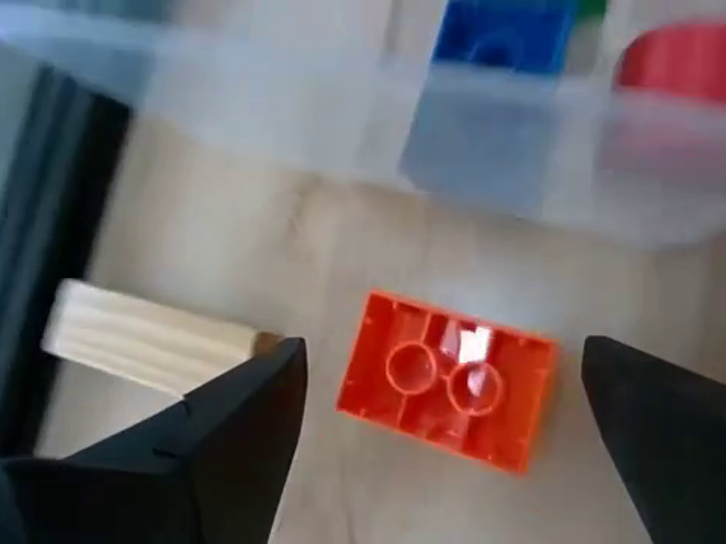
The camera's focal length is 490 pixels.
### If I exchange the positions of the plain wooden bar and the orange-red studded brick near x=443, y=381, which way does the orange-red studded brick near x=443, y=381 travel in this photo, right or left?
left

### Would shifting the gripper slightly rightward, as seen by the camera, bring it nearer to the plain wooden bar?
no

